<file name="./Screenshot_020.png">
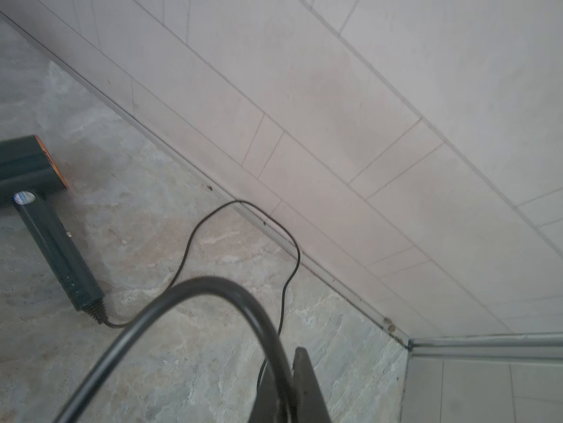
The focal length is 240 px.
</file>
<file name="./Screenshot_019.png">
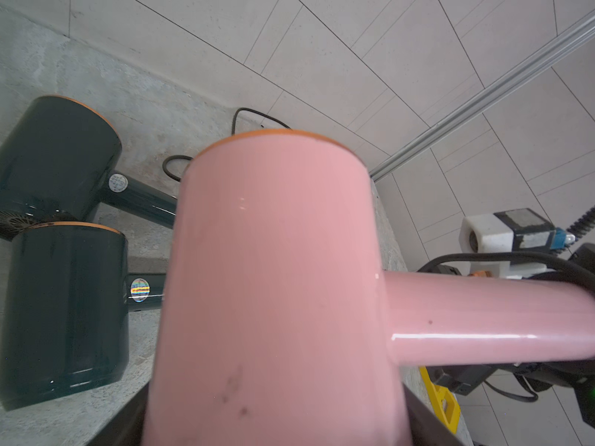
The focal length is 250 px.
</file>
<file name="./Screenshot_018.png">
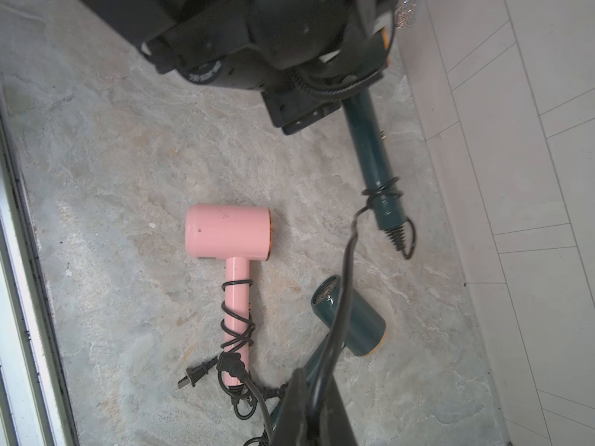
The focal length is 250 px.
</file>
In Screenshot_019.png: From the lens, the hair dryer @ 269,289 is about 2.4 inches away.
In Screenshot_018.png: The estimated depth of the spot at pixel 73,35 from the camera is 15.7 inches.
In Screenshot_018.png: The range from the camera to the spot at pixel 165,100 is 16.6 inches.
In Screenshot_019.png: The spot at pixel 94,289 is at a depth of 6.7 inches.
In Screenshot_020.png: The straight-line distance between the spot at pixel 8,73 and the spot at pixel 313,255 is 24.9 inches.
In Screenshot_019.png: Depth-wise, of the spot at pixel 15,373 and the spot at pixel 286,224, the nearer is the spot at pixel 286,224.
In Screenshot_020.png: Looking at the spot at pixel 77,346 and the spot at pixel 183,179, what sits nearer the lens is the spot at pixel 77,346.
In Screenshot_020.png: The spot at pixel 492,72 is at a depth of 8.7 inches.
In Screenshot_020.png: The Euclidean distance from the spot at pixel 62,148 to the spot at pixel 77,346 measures 11.8 inches.
